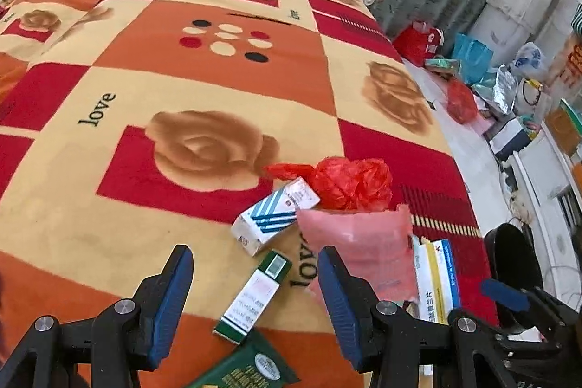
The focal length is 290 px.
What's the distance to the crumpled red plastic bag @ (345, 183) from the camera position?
23.4 centimeters
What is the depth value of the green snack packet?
15.8 centimeters
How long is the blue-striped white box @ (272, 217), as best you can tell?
7.6 centimeters
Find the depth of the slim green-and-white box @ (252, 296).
18.6 centimeters
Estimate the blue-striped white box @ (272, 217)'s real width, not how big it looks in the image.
2.8 centimeters
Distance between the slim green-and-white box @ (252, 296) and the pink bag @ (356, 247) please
7.8 centimeters
